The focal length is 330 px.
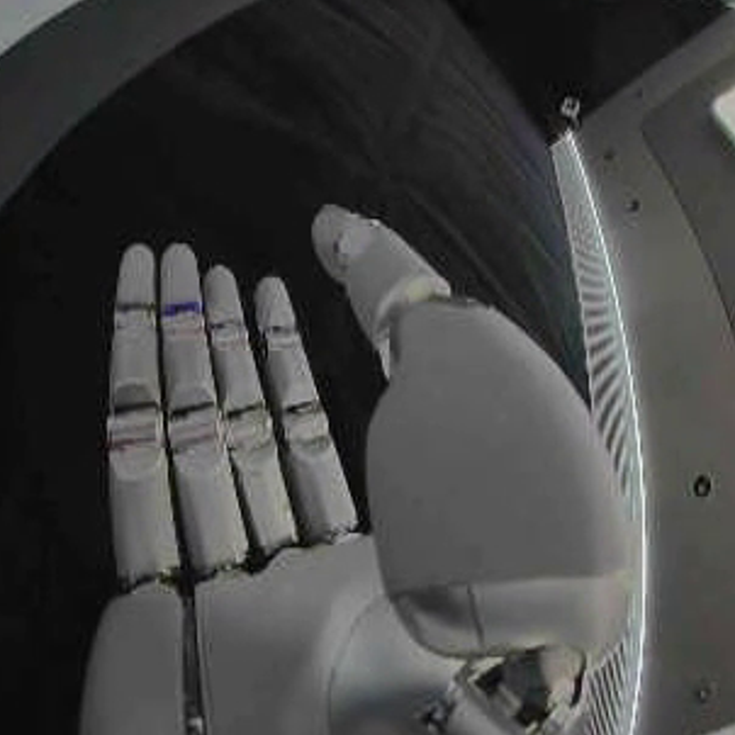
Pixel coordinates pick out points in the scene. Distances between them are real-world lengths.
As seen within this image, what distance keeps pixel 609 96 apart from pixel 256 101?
2.739 meters

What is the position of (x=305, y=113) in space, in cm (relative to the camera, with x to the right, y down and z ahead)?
(-16.0, -53.0, 74.4)

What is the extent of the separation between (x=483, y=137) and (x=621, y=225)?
102.4cm

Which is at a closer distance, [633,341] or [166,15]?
[166,15]

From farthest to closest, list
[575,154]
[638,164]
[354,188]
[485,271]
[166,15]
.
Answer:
[575,154], [638,164], [485,271], [354,188], [166,15]

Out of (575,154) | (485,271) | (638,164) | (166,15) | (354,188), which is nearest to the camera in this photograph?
(166,15)

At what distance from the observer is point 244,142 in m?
0.616

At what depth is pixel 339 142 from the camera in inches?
31.10

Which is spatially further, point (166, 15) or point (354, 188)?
point (354, 188)

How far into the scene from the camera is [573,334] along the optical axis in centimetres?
140.5

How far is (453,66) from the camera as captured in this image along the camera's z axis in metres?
1.453

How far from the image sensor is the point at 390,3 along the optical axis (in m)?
1.272

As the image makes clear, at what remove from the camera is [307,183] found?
2.295ft

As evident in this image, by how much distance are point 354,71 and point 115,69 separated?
95.3 cm

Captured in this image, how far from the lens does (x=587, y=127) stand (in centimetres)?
198.3

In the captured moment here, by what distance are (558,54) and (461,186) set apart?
1.939 meters

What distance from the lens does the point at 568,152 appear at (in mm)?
2123

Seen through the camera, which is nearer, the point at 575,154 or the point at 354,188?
the point at 354,188

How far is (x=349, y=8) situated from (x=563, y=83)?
199.8 centimetres

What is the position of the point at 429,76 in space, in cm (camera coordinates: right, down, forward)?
(28.5, -104.3, 123.1)

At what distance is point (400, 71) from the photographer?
1094 millimetres

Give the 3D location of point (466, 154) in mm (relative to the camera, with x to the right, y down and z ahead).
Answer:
(408, -696, 1199)

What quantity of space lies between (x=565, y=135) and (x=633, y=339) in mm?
1717
